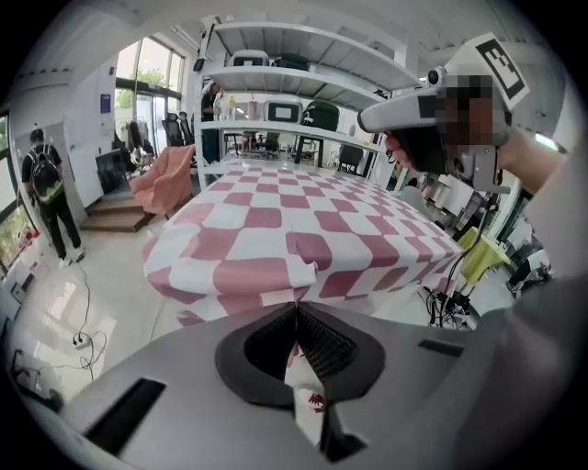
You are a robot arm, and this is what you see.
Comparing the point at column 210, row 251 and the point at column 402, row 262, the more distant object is the point at column 402, row 262.
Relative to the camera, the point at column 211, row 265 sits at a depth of 15.0 cm.
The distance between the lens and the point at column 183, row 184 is 122.4 cm.
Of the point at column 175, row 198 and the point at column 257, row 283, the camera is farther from the point at column 175, row 198.
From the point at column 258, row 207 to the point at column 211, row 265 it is 17.2 cm.
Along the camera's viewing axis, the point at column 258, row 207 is 29.0 cm out.
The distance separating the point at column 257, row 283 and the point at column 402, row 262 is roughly 26.4 cm.
